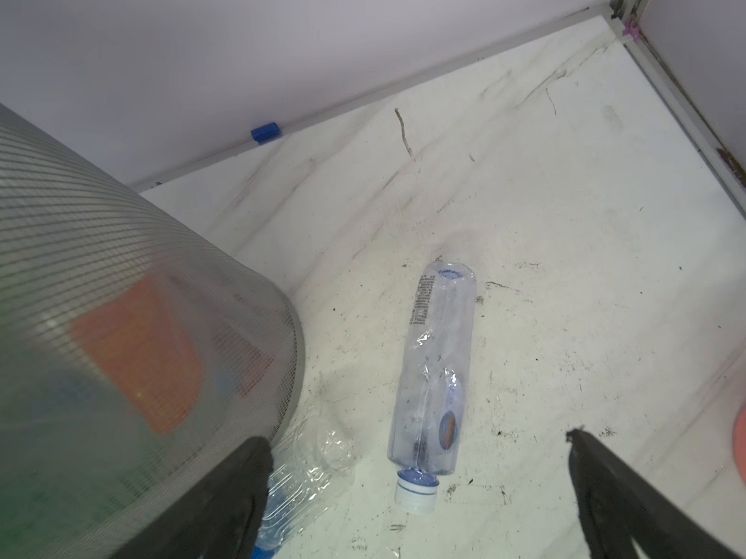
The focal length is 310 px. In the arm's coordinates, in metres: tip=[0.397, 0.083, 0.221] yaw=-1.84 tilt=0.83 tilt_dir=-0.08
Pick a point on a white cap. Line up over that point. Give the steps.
White cap: pixel (416, 497)
Spot straight below the gripper: (453, 413)
Offset right in the image ≈ -0.030 m
Offset up in the image ≈ -0.054 m
Image right, in the arm's axes = (cos(yaw), sin(yaw)) = (cos(-1.84), sin(-1.84)) = (-0.266, -0.964)
Image up, in the arm's axes = (-sin(yaw), cos(yaw)) = (0.964, -0.266)
Move = offset right × image right + offset up × image up = -0.030 × (-0.266, -0.964) + (-0.054) × (0.964, -0.266) = (-0.044, 0.043) m
New position = tip + move = (0.397, 0.083) + (-0.044, 0.043) = (0.353, 0.126) m
Length of the move = √((-0.044)² + 0.043²) = 0.062 m
Lined up already (within 0.02 m)? 0.062 ≥ 0.02, so no
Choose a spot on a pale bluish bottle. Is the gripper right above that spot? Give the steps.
Pale bluish bottle: pixel (428, 416)
Spot straight below the gripper: (453, 413)
Offset right in the image ≈ -0.019 m
Offset up in the image ≈ -0.001 m
Image right, in the arm's axes = (cos(yaw), sin(yaw)) = (cos(-1.84), sin(-1.84)) = (-0.266, -0.964)
Image up, in the arm's axes = (-sin(yaw), cos(yaw)) = (0.964, -0.266)
Move = offset right × image right + offset up × image up = -0.019 × (-0.266, -0.964) + (-0.001) × (0.964, -0.266) = (0.004, 0.019) m
New position = tip + move = (0.397, 0.083) + (0.004, 0.019) = (0.401, 0.102) m
Length of the move = √(0.004² + 0.019²) = 0.019 m
Lined up (within 0.02 m)? 0.019 < 0.02, so yes
